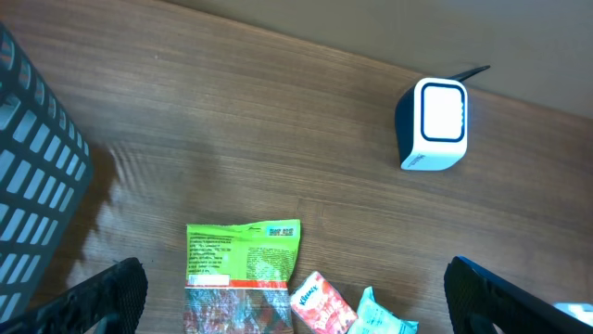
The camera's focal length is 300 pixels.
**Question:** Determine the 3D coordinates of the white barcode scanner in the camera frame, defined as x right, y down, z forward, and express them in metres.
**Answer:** (0.192, -0.083, 0.429)

